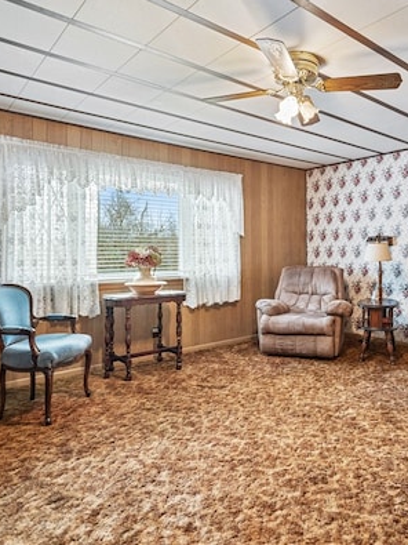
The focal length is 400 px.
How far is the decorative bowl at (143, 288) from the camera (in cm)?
396.9
